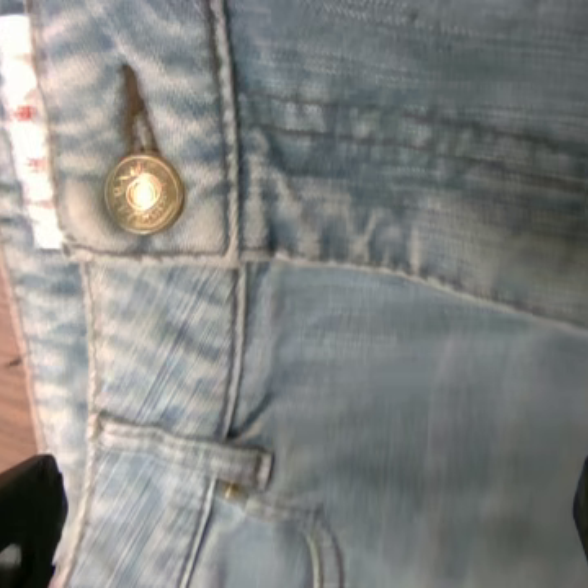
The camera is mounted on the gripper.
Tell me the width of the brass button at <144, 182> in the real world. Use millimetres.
Something like 20 mm.
